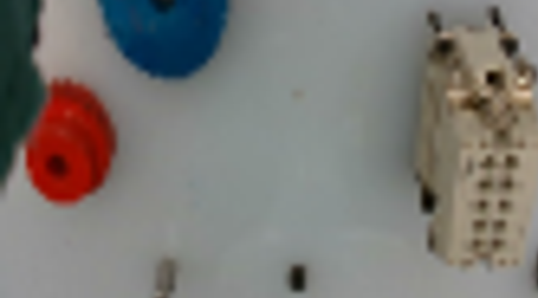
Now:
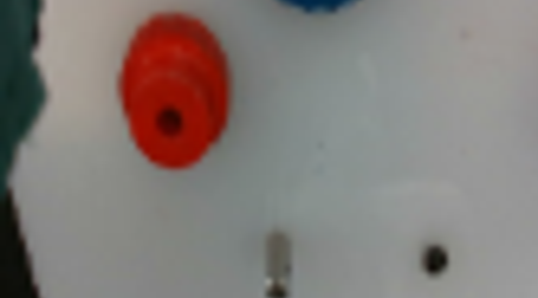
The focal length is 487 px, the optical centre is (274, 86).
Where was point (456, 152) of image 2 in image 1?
out of view
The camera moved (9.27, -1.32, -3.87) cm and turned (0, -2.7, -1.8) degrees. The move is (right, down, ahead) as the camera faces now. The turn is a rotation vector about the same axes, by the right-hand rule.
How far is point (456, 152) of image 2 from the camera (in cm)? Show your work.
In image 1: out of view, so can't triangulate
Estimated depth ≈ 33.3 cm
